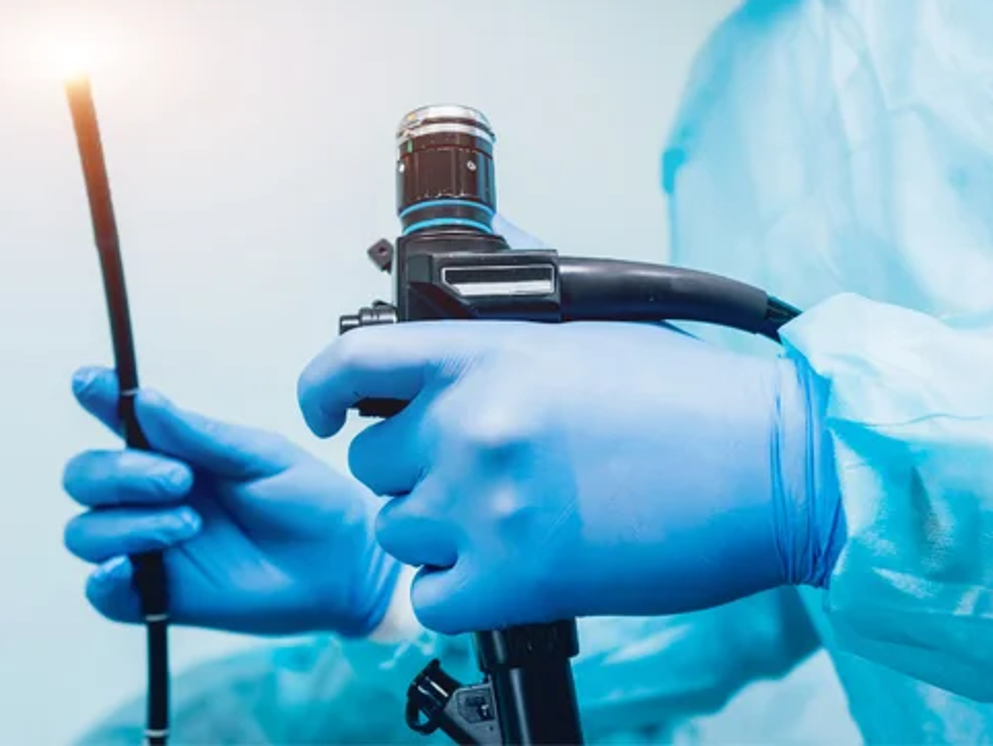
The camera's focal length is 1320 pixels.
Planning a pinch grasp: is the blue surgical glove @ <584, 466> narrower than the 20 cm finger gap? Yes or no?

yes

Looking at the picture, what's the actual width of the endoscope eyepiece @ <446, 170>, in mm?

31

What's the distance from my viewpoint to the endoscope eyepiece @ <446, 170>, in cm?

42.5

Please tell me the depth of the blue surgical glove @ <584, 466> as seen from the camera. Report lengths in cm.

41.2

